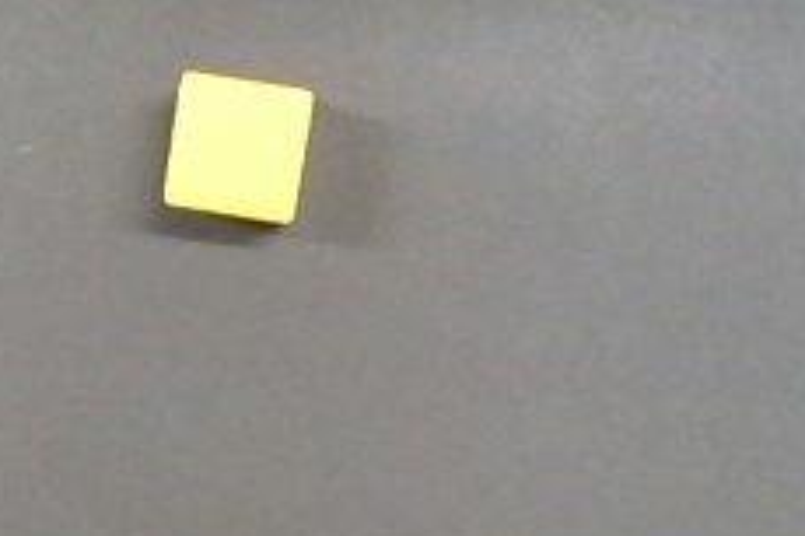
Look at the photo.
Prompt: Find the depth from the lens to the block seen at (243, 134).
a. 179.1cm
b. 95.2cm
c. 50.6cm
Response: c

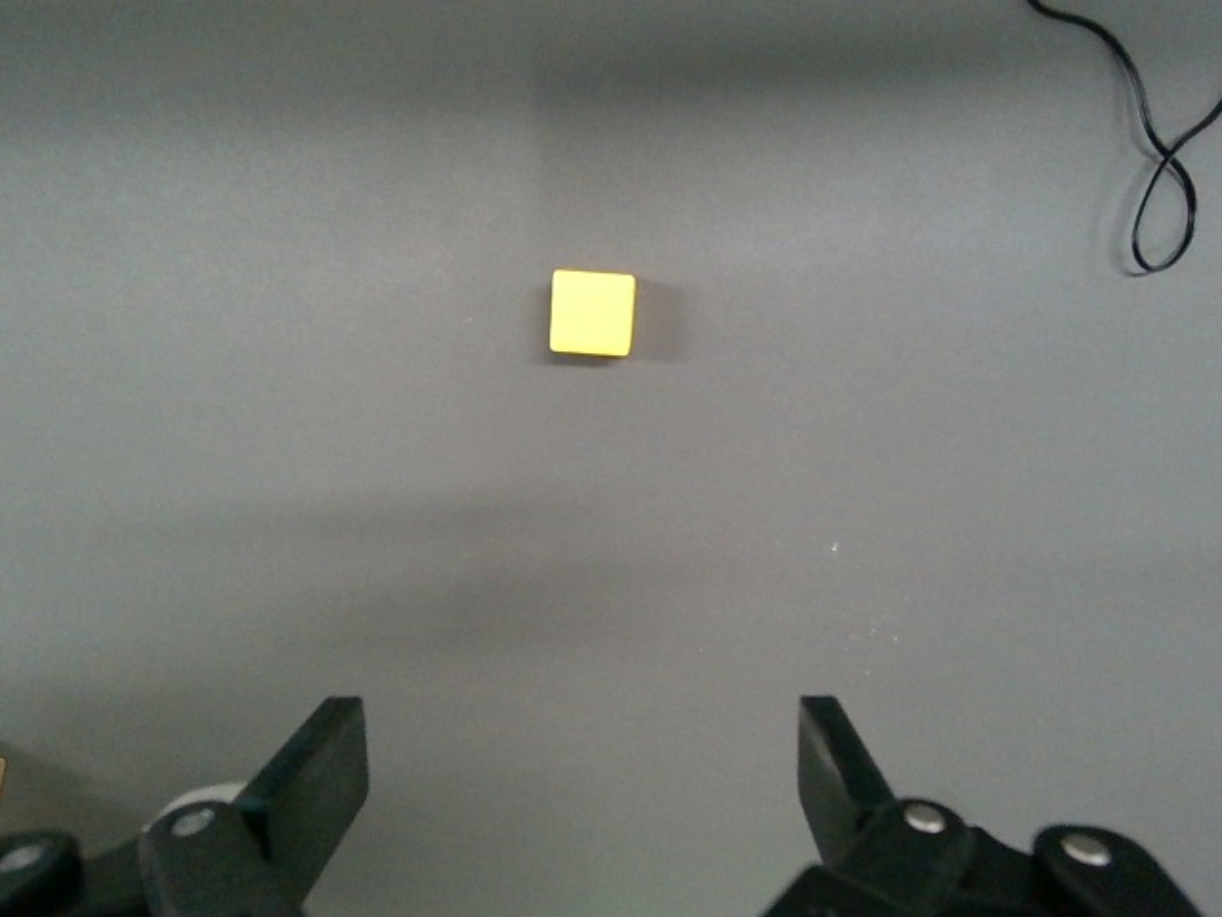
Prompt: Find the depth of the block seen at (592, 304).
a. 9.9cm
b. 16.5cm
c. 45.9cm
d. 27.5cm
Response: c

